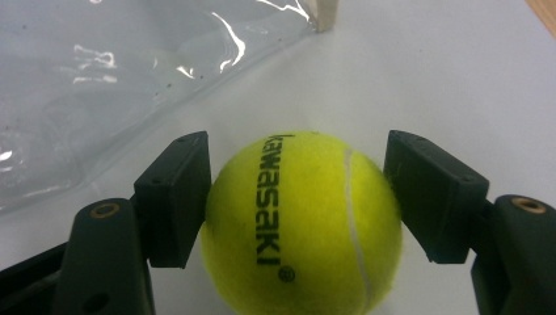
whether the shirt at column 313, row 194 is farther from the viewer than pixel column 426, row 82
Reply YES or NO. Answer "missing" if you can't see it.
missing
